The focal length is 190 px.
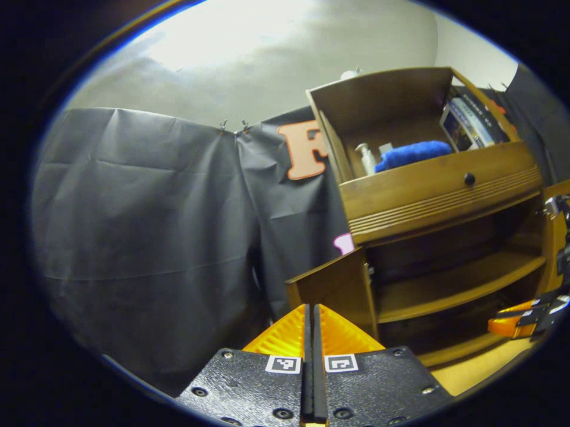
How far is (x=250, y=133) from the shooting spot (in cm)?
98.6

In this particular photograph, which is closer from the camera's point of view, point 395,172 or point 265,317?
point 395,172

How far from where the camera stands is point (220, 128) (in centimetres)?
89.0

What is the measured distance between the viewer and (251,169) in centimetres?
87.8

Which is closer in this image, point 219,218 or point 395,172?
point 395,172

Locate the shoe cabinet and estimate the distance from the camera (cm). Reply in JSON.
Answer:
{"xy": [442, 196], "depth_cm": 28.3}

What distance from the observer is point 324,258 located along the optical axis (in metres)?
0.74

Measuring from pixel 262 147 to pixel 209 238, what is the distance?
60.8 cm

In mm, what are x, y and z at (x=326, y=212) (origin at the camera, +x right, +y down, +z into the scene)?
(174, -4, 790)

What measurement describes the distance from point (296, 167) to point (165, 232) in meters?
0.63

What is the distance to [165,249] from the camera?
0.44 m

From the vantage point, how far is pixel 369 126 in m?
0.73

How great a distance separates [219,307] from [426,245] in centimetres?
73.9

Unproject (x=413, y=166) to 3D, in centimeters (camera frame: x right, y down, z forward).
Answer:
(26.6, -11.4, 32.2)

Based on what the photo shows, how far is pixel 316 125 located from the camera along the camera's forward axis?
87.8 cm

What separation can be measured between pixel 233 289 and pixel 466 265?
2.673 ft

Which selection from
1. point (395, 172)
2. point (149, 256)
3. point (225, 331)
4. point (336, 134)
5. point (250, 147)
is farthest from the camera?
point (250, 147)

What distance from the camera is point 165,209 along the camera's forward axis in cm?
49.9
